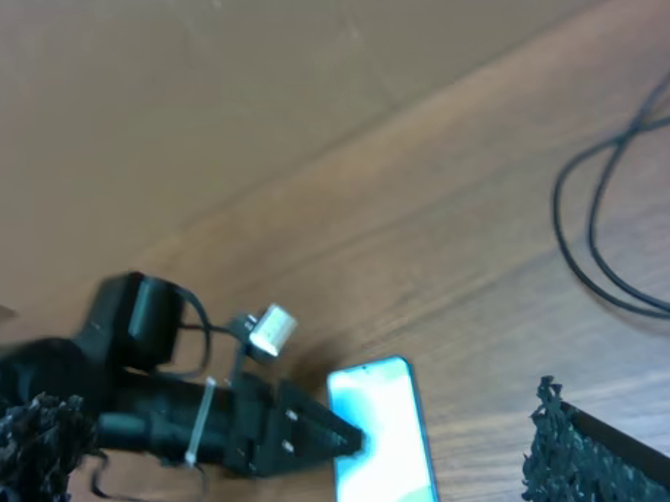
Figure out whether the spot at (465,197) or the spot at (458,412) is nearer the camera. spot at (458,412)
Figure out whether the spot at (18,370) or the spot at (134,482) is nearer the camera. spot at (18,370)
Figure out whether the spot at (96,381) or the spot at (50,221) is nearer the camera. spot at (96,381)
